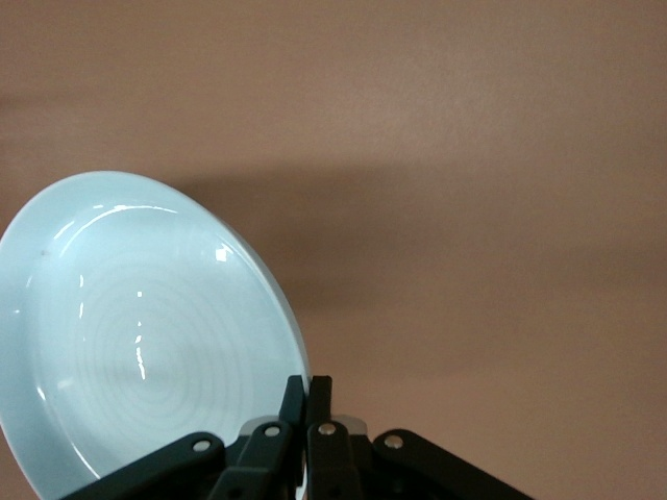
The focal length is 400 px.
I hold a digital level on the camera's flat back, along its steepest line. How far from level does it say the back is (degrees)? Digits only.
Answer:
15
